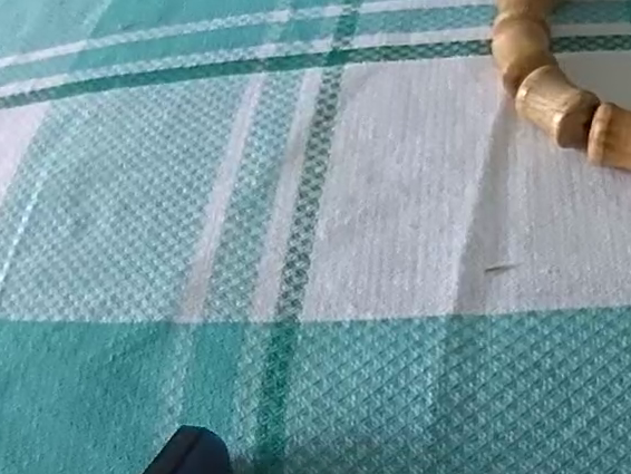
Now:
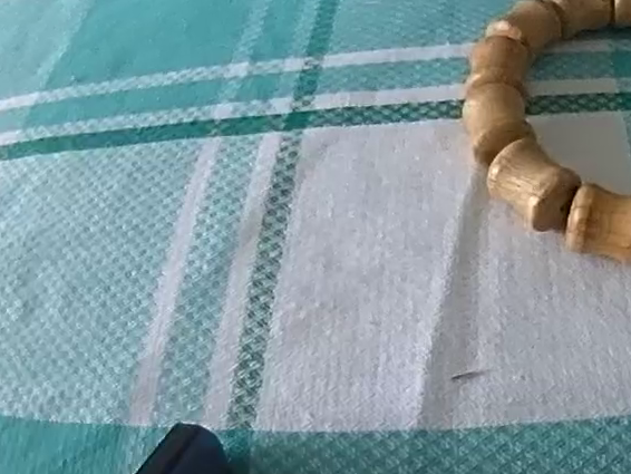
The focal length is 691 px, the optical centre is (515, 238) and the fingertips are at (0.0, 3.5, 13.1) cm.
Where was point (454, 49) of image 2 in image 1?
out of view
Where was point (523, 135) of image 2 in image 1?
[547, 62]
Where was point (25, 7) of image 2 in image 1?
out of view
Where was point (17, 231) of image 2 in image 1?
[68, 159]
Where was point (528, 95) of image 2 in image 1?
[551, 34]
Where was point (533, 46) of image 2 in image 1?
out of view
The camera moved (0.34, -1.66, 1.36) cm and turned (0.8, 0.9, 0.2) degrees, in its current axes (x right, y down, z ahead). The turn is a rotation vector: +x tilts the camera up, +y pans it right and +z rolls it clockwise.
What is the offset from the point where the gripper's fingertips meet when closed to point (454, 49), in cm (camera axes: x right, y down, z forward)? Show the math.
Same point in image 1: out of view, so can't triangulate
Depth by eye: about 17.5 cm
Right of the camera = (x - centre x) * depth / focal length = (454 - 515) * 17.5 / 691 = -1.5 cm
Down from the camera = (y - centre y) * depth / focal length = (49 - 238) * 17.5 / 691 = -4.8 cm
Offset = (right, down, depth) - fingertips = (-1.5, -4.8, 17.5) - (0.0, 3.5, 13.1) = (-1.5, -8.3, 4.4) cm
Is that point where the fingertips would close? no
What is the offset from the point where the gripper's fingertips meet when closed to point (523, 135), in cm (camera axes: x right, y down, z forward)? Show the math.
Same point in image 1: (547, 62)
Lens distortion: small
Corrected for the turn = (547, 62) rotated by (-0.8, -0.9, -0.2) degrees = (535, 72)
Disparity in y = 72 - 135 = -63 px
Pixels from centre = 72 - 238 = -166 px
Depth = (focal length * move down - pixels from centre * move ahead) / disparity = (691 * (-1.66) - (-166) * 1.36) / (-63) = (-1147.06 - (-225.76)) / (-63) = -921.3 / (-63) = 14.6 cm
Right of the camera = (x - centre x) * depth / focal length = (523 - 515) * 14.6 / 691 = 0.2 cm
Down from the camera = (y - centre y) * depth / focal length = (135 - 238) * 14.6 / 691 = -2.2 cm
Offset = (right, down, depth) - fingertips = (0.2, -2.2, 14.6) - (0.0, 3.5, 13.1) = (0.2, -5.7, 1.5) cm
Is that point where the fingertips would close? no
